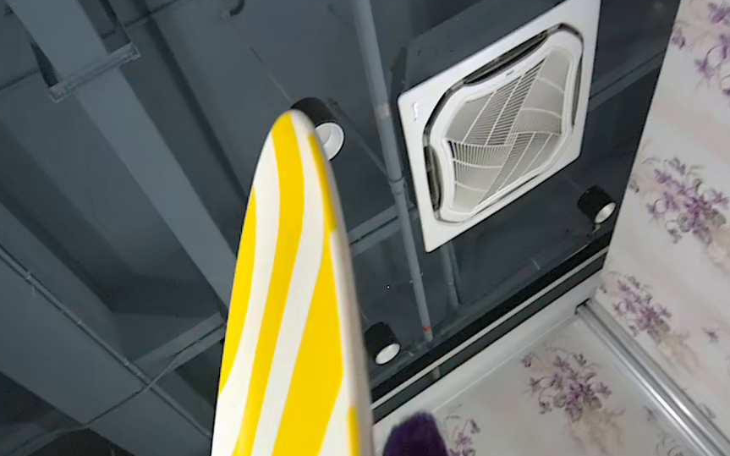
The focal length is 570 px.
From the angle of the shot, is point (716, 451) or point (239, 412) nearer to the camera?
point (239, 412)

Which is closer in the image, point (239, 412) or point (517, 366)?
point (239, 412)

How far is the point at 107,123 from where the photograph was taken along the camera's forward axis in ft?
6.115

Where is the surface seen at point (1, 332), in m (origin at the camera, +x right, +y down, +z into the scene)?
(-1.393, 0.372, 2.160)

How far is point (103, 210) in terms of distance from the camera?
2615 millimetres

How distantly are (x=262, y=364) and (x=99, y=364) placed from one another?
8.741 ft

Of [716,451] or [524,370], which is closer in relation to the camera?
[716,451]

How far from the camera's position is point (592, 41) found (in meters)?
2.361

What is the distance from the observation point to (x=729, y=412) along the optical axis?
2.576ft

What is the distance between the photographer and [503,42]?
215.0 centimetres

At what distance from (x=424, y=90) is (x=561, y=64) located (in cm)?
65.9

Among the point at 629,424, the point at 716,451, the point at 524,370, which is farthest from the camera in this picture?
the point at 524,370

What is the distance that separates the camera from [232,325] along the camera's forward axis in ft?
0.687

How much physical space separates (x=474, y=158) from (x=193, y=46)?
1280 mm

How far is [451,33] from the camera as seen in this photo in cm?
223.4

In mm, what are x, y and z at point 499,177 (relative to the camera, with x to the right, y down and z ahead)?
(626, -219, 2661)

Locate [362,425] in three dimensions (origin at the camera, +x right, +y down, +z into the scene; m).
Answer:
(0.000, 0.032, 0.097)

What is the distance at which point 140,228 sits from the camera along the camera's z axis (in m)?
2.754

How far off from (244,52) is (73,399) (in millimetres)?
1659

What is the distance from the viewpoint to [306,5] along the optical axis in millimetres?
2542

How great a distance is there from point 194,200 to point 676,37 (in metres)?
1.916

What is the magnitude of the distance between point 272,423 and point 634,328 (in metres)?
0.876

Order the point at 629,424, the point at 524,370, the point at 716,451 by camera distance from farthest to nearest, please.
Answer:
the point at 524,370 → the point at 629,424 → the point at 716,451
